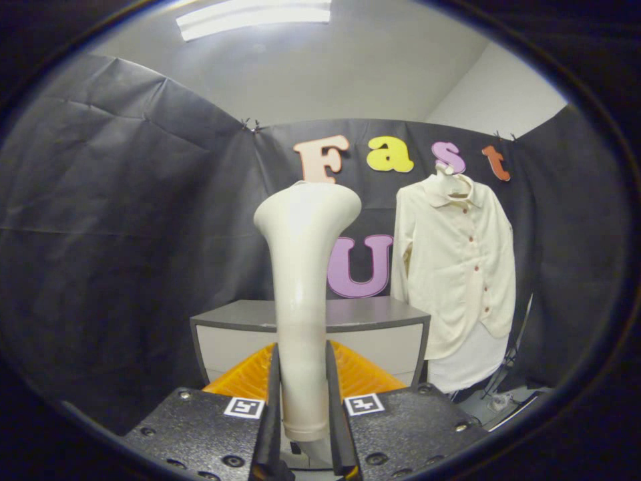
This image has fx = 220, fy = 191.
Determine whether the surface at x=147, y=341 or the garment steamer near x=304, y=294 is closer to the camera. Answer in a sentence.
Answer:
The garment steamer near x=304, y=294 is closest.
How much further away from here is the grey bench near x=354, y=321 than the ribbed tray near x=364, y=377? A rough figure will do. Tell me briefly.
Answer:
Looks like 30 centimetres.
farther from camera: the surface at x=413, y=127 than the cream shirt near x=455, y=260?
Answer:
Yes
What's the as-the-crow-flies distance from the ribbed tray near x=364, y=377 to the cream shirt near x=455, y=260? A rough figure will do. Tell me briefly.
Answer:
Looks like 57 centimetres.
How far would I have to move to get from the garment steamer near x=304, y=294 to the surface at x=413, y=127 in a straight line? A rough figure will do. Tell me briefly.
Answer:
Around 133 centimetres.
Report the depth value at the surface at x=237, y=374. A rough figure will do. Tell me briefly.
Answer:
9 centimetres, roughly.
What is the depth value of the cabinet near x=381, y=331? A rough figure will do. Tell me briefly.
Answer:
37 centimetres from the camera.
